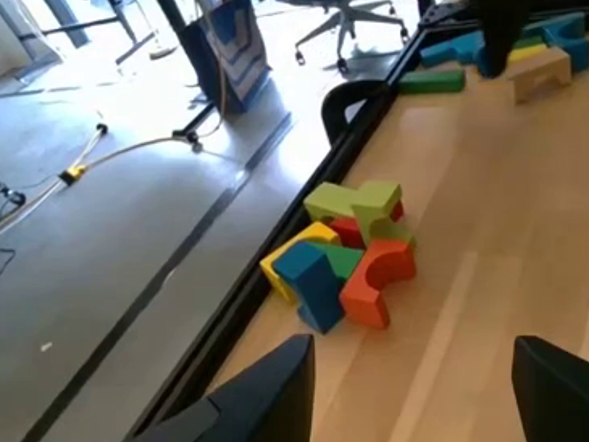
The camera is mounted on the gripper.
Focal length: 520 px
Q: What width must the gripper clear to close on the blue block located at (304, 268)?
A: 1.2 inches.
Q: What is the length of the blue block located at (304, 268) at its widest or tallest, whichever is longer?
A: 2.6 inches.
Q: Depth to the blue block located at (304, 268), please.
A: 13.9 inches.
